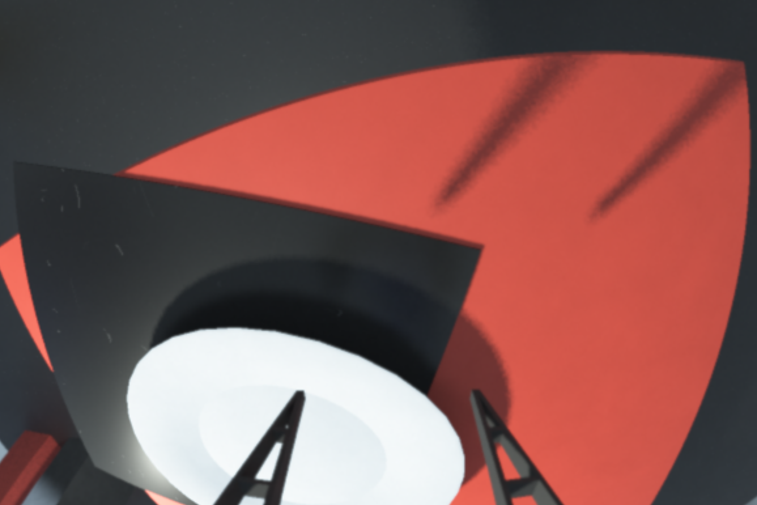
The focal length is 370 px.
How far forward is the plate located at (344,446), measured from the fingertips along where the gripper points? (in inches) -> The plate located at (344,446) is 1.9 in ahead.
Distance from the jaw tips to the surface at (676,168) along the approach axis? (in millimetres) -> The surface at (676,168) is 45 mm ahead.
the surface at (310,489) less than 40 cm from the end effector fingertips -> Yes.
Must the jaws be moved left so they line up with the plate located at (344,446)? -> Yes.
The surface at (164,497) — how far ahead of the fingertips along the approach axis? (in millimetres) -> 64 mm forward.
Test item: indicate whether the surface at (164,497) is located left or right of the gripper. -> left
